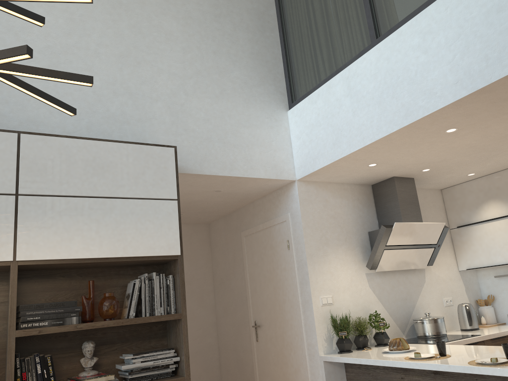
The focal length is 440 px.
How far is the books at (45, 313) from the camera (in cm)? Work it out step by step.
Opposite edges: (16, 317), (81, 311)
True size ≈ 39.5 cm
Size in pixels = √((81 - 16)² + (317 - 311)²) = 65 px
Depth = focal length × true size / size in pixels = 440 × 39.5 / 65 = 267.4 cm
